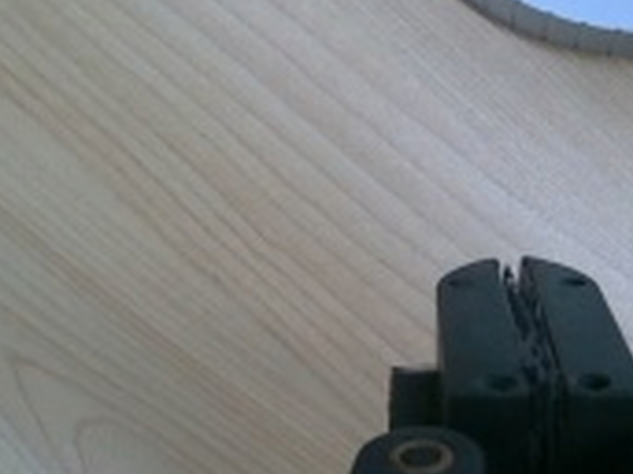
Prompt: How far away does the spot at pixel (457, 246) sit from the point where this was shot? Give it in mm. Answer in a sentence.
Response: Seen from the camera, the spot at pixel (457, 246) lies at a depth of 233 millimeters.

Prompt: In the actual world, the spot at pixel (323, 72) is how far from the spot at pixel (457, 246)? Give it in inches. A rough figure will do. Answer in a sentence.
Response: The spot at pixel (457, 246) lies at a distance from the spot at pixel (323, 72) of about 3 inches.

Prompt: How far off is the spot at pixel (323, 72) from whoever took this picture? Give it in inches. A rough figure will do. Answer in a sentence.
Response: The z-distance from the camera to the spot at pixel (323, 72) is 10 inches.

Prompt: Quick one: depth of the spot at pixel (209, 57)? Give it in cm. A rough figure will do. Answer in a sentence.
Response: The range from the camera to the spot at pixel (209, 57) is 26 centimeters.

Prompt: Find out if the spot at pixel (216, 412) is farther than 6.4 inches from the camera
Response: Yes.

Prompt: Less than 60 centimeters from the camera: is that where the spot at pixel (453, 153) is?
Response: Yes.

